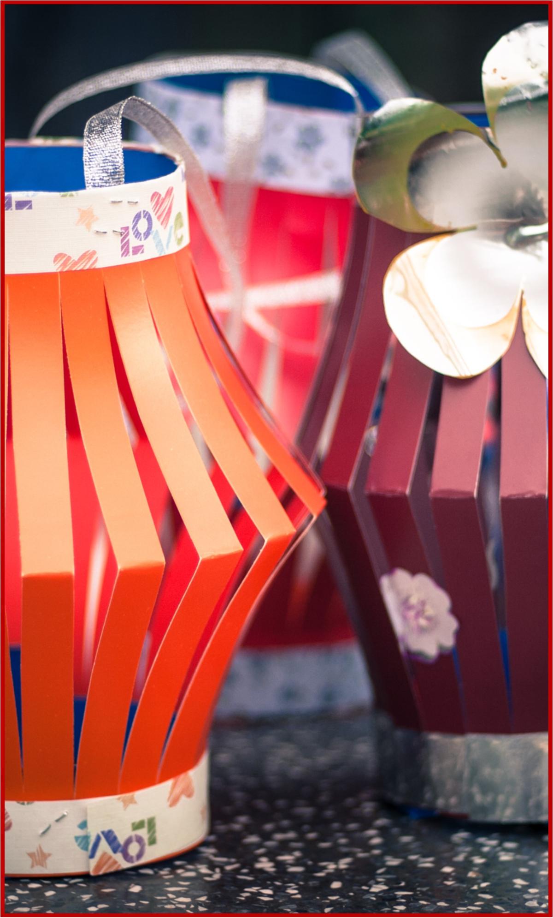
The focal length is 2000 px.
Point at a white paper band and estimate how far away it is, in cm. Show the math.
Location: (108, 828)
Edge pixels: (5, 848), (207, 806)
Size in the image = √((207 - 5)² + (848 - 806)²) = 206 px
True size ≈ 4.5 cm
Distance = focal length × true size / size in the image = 2000 × 4.5 / 206 = 43.7 cm
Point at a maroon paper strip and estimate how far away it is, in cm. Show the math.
Location: (525, 533)
Edge pixels: (519, 323), (530, 731)
Size in the image = √((530 - 519)² + (731 - 323)²) = 408 px
True size ≈ 9.1 cm
Distance = focal length × true size / size in the image = 2000 × 9.1 / 408 = 44.6 cm
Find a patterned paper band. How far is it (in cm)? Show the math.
Location: (280, 144)
Edge pixels: (139, 94), (350, 164)
Size in the image = √((350 - 139)² + (164 - 94)²) = 222 px
True size ≈ 6.0 cm
Distance = focal length × true size / size in the image = 2000 × 6.0 / 222 = 54.1 cm
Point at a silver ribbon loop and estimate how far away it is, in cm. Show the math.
Location: (191, 68)
Edge pixels: (38, 115), (343, 76)
Size in the image = √((343 - 38)² + (115 - 76)²) = 307 px
True size ≈ 7.3 cm
Distance = focal length × true size / size in the image = 2000 × 7.3 / 307 = 47.6 cm
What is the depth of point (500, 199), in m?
0.451
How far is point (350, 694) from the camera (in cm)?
54.7
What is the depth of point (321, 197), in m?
0.551
